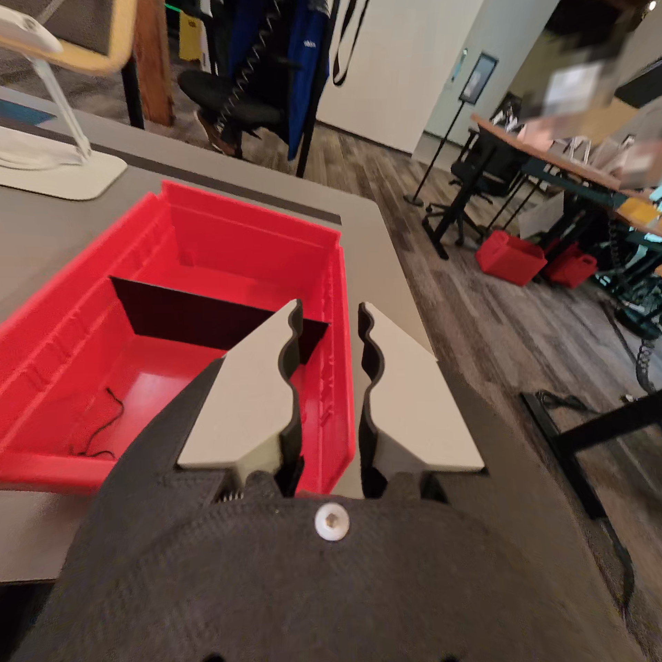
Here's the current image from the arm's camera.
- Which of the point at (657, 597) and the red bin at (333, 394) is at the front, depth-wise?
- the red bin at (333, 394)
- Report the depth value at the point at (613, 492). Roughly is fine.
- ~125 centimeters
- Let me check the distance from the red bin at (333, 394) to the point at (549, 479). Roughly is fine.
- ~17 centimeters
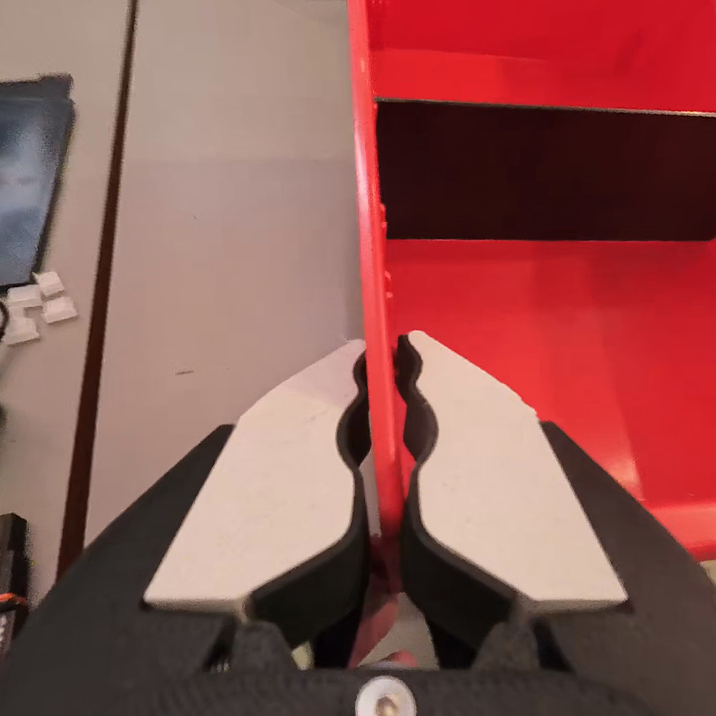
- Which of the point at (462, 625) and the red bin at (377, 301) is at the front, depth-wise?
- the point at (462, 625)
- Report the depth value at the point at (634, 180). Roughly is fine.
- ~20 centimeters
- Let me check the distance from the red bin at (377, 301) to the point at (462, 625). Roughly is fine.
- ~7 centimeters
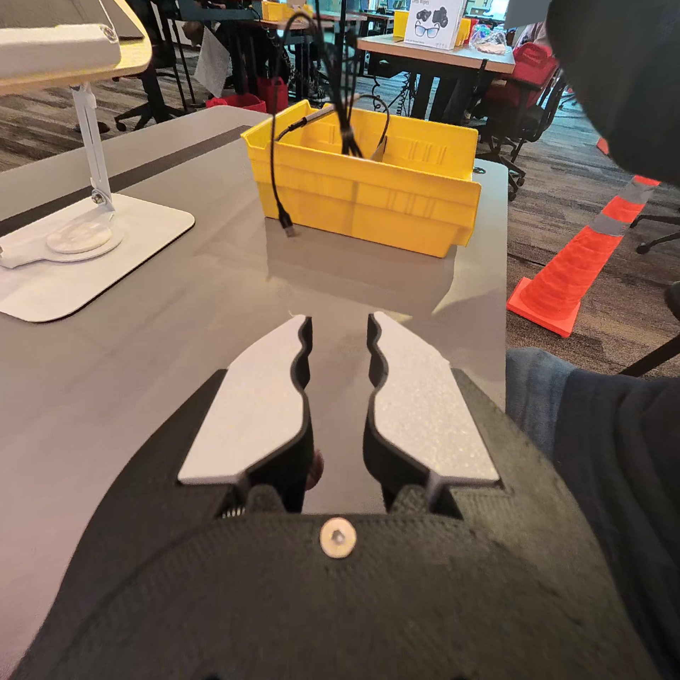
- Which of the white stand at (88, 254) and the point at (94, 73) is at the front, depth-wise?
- the point at (94, 73)
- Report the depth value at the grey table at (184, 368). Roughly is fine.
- ~25 centimeters
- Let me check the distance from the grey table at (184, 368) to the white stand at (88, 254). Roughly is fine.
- ~20 centimeters
